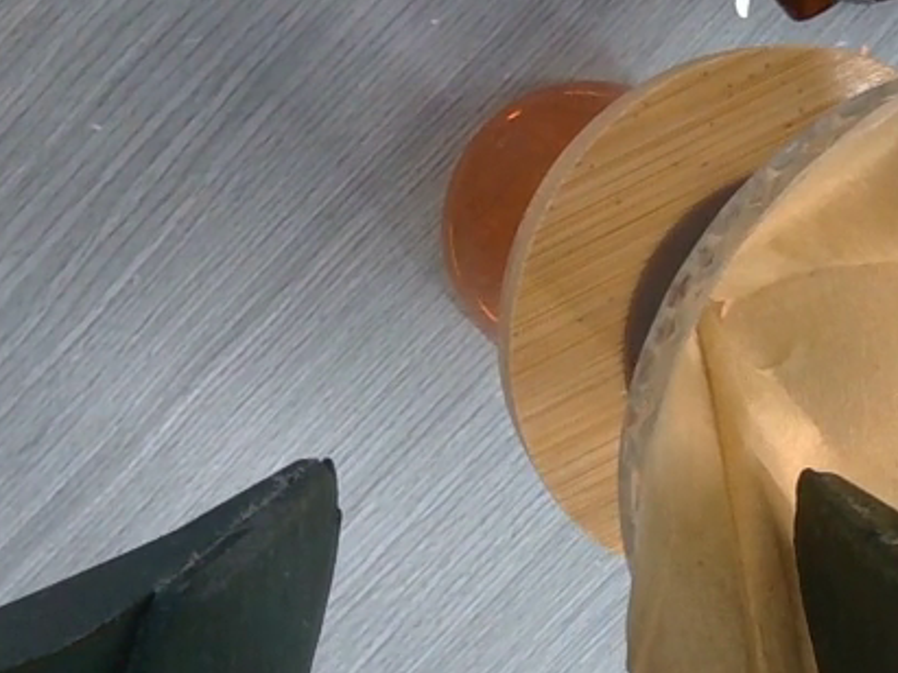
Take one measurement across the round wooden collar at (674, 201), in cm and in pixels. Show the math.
Actual size ≈ 7.9 cm
Endpoints: (528, 456), (763, 49)
Apparent size = √((763 - 528)² + (456 - 49)²) = 470 px
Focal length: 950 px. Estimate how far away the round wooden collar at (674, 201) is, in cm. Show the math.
Depth = focal length · actual size / apparent size = 950 · 7.9 / 470 = 16.0 cm
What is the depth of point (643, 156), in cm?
15.4
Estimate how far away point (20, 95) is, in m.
0.247
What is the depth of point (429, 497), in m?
0.314
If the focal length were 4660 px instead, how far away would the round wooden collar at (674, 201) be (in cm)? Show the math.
Depth = focal length · actual size / apparent size = 4660 · 7.9 / 470 = 78.3 cm
